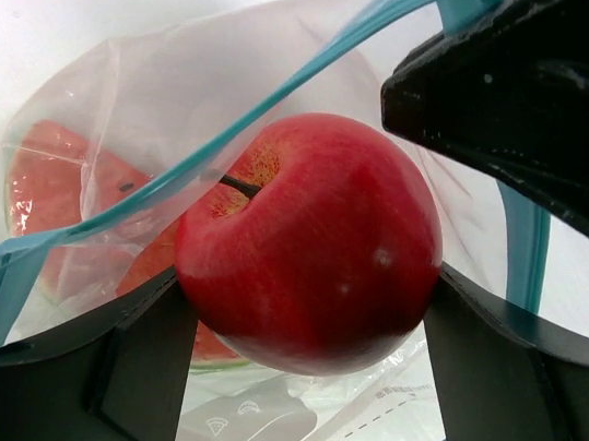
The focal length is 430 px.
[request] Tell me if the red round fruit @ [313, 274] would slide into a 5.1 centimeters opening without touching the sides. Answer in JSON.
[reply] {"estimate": false}
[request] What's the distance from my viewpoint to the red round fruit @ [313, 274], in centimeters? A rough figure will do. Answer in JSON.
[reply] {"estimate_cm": 10}
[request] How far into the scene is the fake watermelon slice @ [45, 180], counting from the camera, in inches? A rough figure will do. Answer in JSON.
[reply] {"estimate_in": 7}
